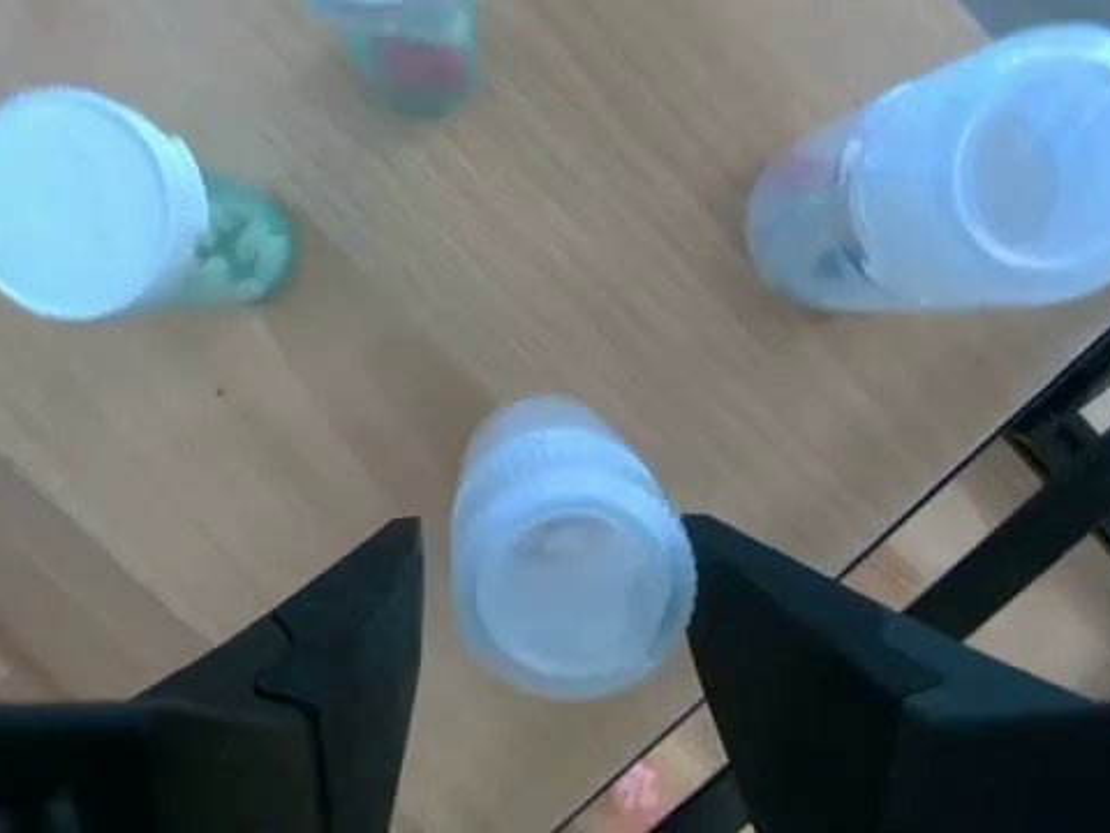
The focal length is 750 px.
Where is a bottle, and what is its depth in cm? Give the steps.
Position in the image: (988, 193)
Edges: (923, 77), (1024, 303)
Size in pixels = √((1024 − 923)² + (303 − 77)²) = 248 px
Actual size ≈ 3.1 cm
Depth = focal length × actual size ÷ size in pixels = 750 × 3.1 ÷ 248 = 9.4 cm
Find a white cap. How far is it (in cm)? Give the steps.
Position in the image: (84, 200)
Edges: (16, 302), (135, 112)
Size in pixels = √((135 − 16)² + (302 − 112)²) = 224 px
Actual size ≈ 2.6 cm
Depth = focal length × actual size ÷ size in pixels = 750 × 2.6 ÷ 224 = 8.7 cm
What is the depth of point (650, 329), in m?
0.15
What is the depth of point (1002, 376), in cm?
15.0
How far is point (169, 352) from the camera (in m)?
0.15
